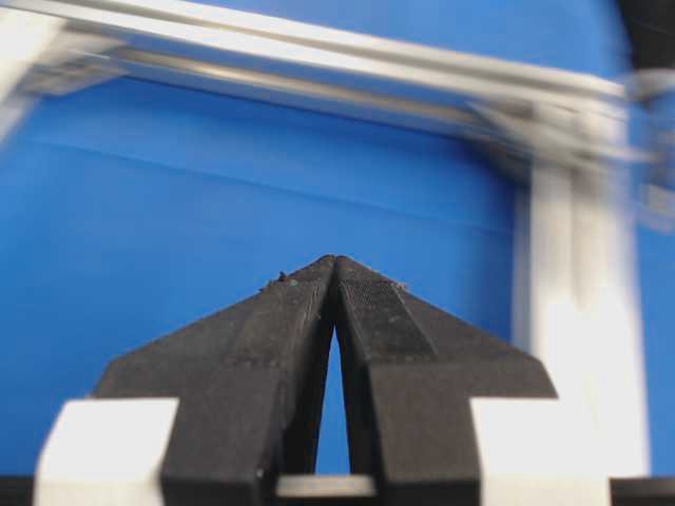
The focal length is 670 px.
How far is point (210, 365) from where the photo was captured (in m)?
0.076

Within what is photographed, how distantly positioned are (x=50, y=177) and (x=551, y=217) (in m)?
0.213

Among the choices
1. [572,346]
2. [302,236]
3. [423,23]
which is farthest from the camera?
[423,23]

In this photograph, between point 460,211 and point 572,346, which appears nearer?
point 572,346

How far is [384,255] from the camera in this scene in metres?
0.283

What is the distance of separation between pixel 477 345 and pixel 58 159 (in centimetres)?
25.9

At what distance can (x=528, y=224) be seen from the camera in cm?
30.4

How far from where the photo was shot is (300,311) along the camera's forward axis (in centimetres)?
10.1

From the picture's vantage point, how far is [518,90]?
1.044 feet

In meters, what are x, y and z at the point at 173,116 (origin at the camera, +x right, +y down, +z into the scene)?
(-0.073, -0.063, 0.322)

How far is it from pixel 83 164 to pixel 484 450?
26.8cm

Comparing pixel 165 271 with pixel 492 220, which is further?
pixel 492 220

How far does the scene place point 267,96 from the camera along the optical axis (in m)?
0.331

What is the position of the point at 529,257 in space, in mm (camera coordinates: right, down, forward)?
(89, 4, 291)

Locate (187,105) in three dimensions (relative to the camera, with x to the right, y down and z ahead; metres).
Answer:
(-0.068, -0.070, 0.328)

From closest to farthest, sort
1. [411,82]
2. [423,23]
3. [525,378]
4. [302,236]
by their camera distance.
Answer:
[525,378], [302,236], [411,82], [423,23]

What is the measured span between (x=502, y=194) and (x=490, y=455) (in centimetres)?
26.5

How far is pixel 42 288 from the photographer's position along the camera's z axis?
0.834 feet

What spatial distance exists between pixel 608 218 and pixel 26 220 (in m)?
0.238

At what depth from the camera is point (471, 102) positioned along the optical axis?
0.318 meters

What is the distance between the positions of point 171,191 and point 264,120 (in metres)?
0.064

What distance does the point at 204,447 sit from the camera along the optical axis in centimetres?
6.3

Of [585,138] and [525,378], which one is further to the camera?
[585,138]
